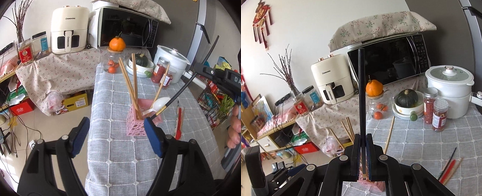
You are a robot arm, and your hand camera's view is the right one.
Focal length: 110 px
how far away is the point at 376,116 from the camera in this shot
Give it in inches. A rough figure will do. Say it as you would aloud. Twenty inches.
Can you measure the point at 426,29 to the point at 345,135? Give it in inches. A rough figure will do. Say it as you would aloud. Thirty-two inches.
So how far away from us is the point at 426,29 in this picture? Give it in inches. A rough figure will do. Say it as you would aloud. Sixteen inches.
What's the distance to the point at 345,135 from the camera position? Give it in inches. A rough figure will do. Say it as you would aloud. Twenty-six inches.
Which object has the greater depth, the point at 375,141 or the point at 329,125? The point at 329,125.
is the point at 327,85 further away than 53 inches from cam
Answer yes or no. No.
